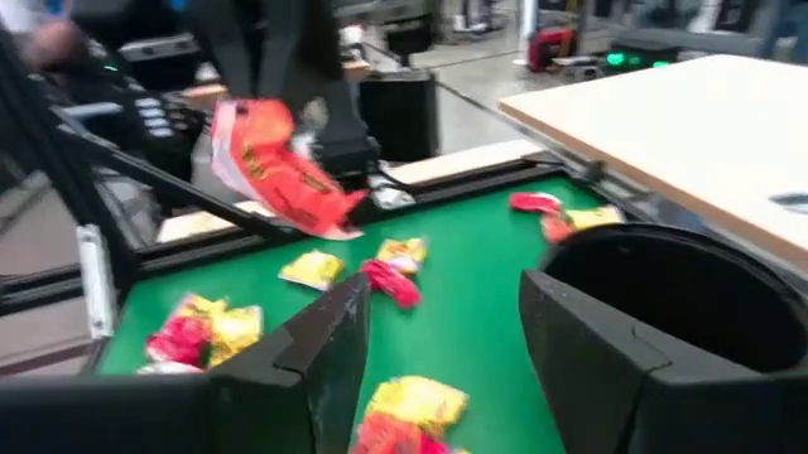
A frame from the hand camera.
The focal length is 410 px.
- the yellow candy near x=402, y=254 distance along gripper axis (centimeters): 41.2
- lateral gap to the yellow candy near x=402, y=254 (centimeters; use signs: + is right): -1.2
